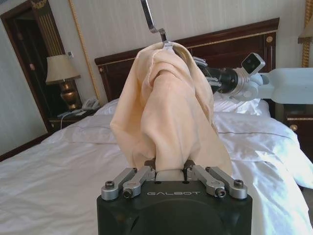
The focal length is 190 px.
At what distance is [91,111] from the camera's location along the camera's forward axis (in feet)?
7.693

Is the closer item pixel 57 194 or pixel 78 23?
pixel 57 194

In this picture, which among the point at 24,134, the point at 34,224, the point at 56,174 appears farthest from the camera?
the point at 24,134

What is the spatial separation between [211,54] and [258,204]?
4.809 ft

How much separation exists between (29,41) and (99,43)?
171.9 cm

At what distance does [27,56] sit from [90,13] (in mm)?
1720

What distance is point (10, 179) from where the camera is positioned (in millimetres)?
1117

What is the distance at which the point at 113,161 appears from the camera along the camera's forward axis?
107.3cm

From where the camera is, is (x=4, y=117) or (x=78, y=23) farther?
(x=4, y=117)

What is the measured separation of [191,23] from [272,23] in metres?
0.667

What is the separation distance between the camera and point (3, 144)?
119.68 inches

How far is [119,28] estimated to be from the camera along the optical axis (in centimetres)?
216.0

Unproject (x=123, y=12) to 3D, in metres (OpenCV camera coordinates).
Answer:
(-0.366, -1.159, 2.064)

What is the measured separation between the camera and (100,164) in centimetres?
106.3

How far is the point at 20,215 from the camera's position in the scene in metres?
0.784

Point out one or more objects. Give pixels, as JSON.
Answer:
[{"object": "hook", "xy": [150, 20]}, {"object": "clothes", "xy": [166, 108]}]

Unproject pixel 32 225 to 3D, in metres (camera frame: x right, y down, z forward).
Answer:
(-0.466, 0.394, 0.715)

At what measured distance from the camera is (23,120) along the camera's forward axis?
329.0 cm
